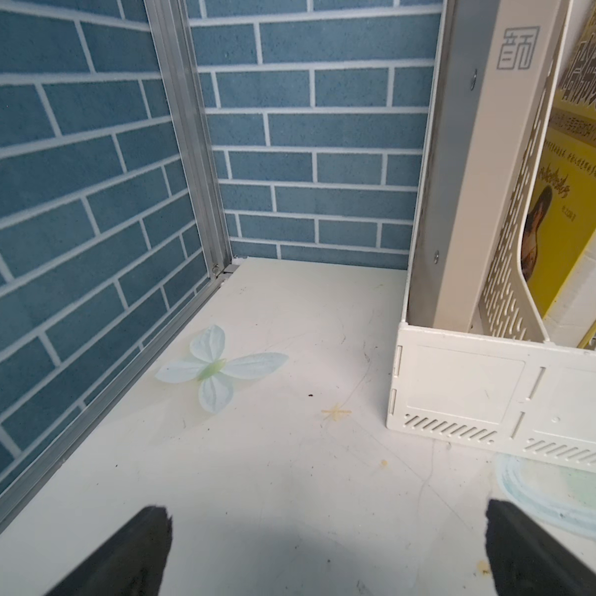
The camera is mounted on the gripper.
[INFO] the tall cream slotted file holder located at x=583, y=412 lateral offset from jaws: 15 cm to the right
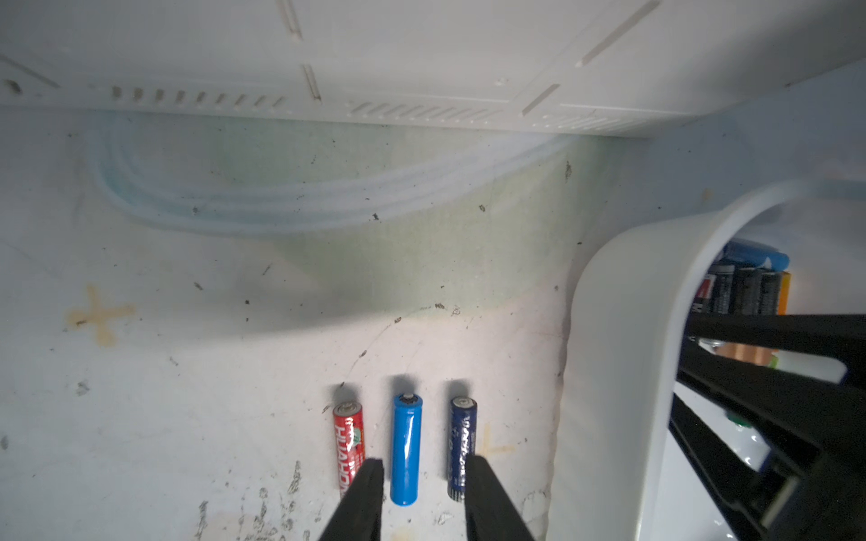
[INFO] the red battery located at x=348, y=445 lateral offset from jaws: 3 cm to the left
